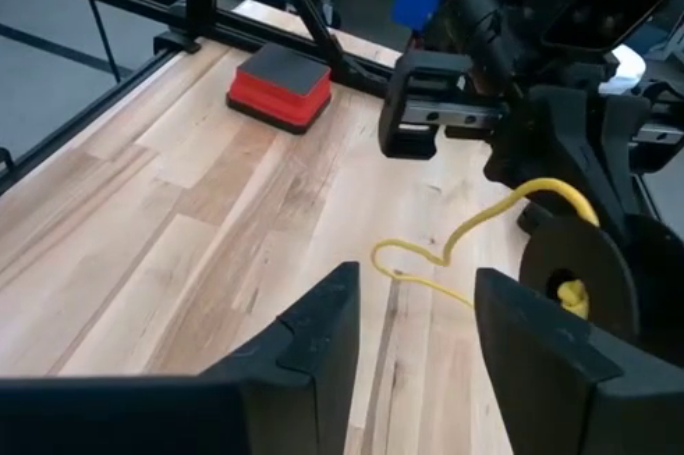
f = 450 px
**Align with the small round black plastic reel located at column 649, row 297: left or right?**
right

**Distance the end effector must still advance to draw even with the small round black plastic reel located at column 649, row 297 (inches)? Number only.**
2

